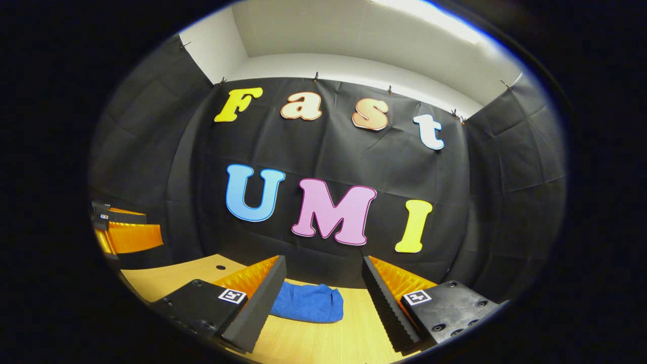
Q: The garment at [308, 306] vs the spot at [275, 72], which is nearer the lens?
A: the garment at [308, 306]
